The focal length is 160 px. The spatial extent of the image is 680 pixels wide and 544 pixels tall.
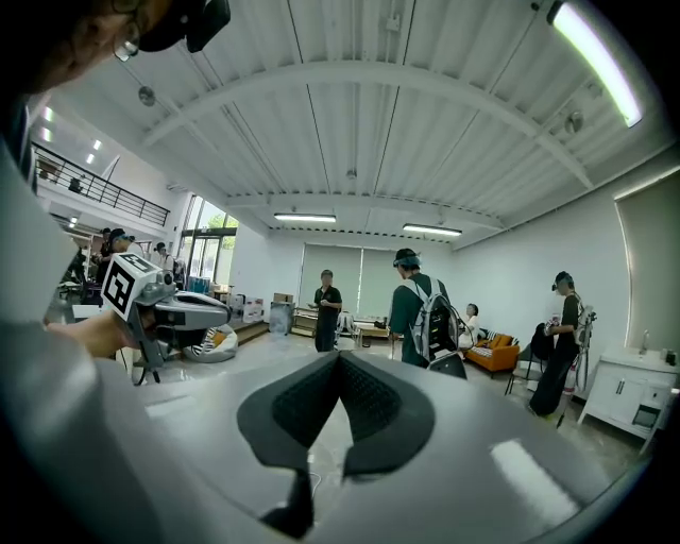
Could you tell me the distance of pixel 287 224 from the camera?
456.2cm

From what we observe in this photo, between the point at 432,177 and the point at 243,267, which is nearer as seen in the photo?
the point at 432,177

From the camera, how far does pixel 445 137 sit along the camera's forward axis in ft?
4.021

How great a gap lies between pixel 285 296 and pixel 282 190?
3050 mm

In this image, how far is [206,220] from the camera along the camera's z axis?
5.738 metres

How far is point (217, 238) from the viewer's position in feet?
18.461

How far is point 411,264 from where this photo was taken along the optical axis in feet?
4.315

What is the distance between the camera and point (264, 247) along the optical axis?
5.056 metres

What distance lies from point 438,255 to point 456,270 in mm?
730

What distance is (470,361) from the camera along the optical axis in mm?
2692

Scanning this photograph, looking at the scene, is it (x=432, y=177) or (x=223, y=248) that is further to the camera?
(x=223, y=248)

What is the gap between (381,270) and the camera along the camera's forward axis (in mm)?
4872

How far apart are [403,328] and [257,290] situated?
4.883m

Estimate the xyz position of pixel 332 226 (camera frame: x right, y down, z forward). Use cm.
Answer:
(-18.9, -132.2, 447.8)

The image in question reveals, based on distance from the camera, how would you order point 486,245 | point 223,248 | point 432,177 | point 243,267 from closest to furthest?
1. point 432,177
2. point 486,245
3. point 243,267
4. point 223,248

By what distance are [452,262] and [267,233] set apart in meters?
6.049

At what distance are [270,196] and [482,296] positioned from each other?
5.294 m

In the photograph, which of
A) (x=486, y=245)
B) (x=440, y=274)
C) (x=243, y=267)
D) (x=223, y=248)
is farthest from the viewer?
(x=223, y=248)

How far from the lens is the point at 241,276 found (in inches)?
196.41

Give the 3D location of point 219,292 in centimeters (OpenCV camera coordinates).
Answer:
(-400.4, 65.3, 468.3)

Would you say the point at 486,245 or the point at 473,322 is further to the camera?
the point at 486,245

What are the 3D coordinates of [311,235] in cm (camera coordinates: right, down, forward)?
(-84.8, -120.1, 497.9)

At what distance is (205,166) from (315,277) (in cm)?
387.8
